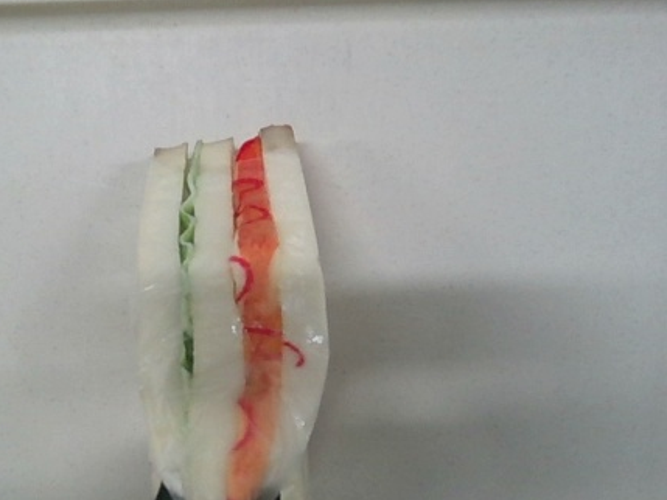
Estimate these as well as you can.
**Question:** Please tell me the depth of the sandwich as seen from the camera. Answer in metres. Just the number.
**Answer:** 0.133

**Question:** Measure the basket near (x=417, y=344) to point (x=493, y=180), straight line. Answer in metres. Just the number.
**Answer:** not in the image

